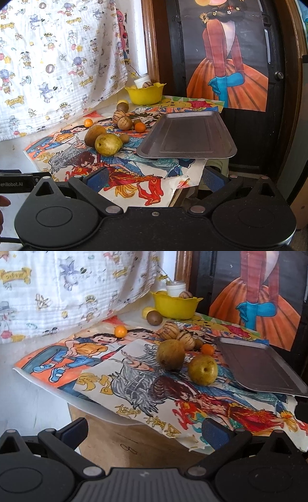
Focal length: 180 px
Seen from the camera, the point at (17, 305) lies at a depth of 22 centimeters.
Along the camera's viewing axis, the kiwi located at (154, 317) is 58 centimeters out.
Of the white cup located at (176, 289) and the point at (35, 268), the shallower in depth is the point at (35, 268).
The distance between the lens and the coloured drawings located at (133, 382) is 27 centimeters.
